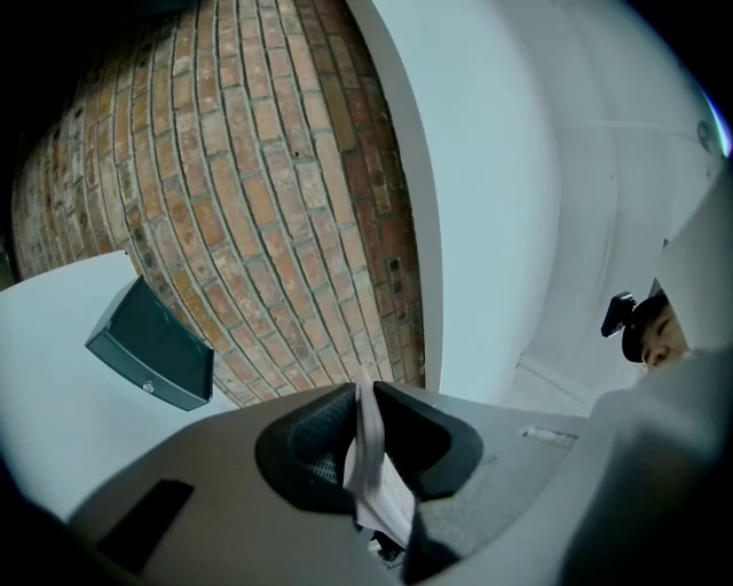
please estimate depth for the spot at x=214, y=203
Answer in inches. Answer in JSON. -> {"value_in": 10.9}
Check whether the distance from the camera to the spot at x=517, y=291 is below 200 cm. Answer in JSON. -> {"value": true}
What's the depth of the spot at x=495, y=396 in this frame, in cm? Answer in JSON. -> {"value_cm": 150.3}
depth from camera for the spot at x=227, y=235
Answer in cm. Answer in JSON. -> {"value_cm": 31.0}
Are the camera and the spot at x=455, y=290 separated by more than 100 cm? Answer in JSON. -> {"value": false}
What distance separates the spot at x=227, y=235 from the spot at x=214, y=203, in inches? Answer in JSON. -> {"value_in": 3.0}
